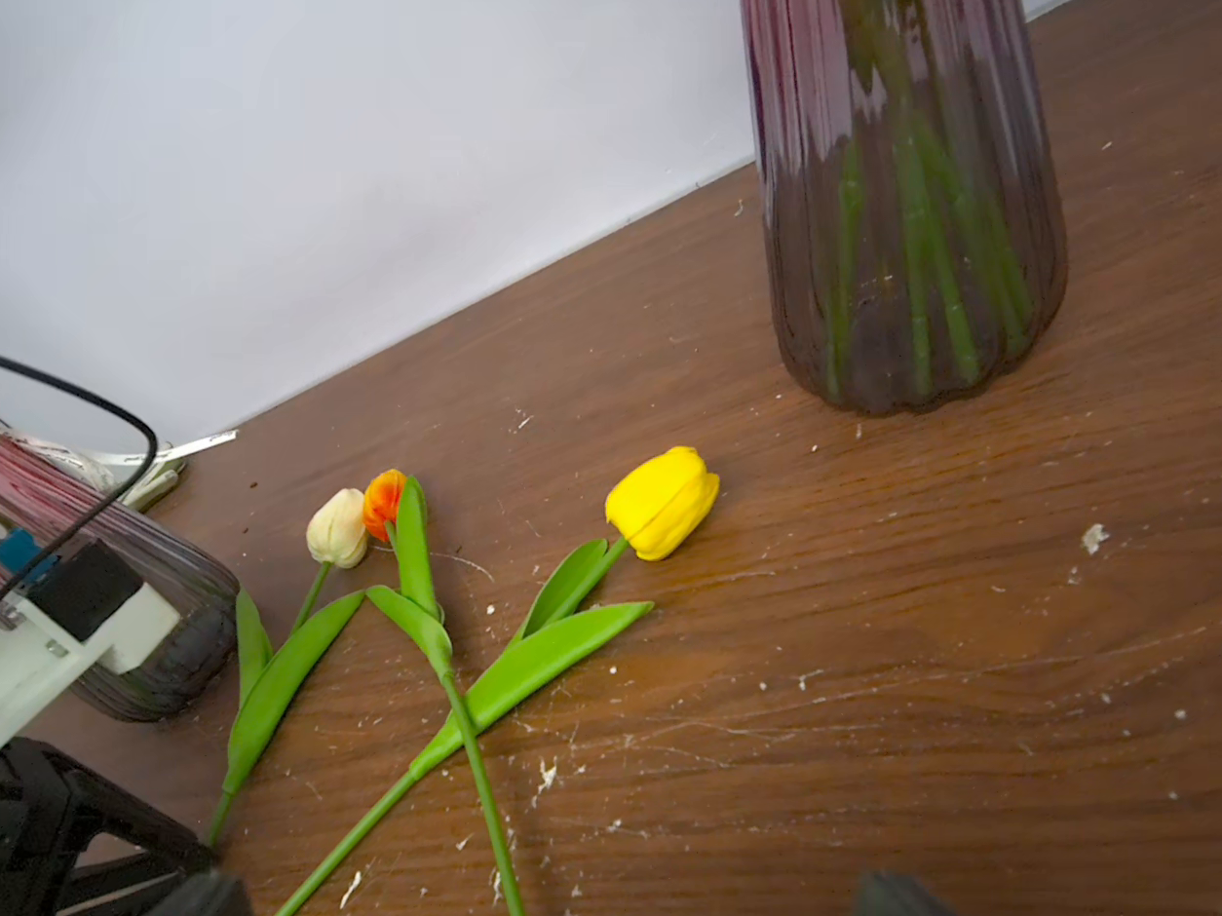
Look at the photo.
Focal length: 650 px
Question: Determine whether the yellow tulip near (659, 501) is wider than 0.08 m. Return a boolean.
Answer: false

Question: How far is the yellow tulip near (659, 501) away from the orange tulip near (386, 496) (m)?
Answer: 0.179 m

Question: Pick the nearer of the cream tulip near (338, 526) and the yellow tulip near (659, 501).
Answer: the yellow tulip

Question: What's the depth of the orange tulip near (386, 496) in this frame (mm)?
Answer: 379 mm

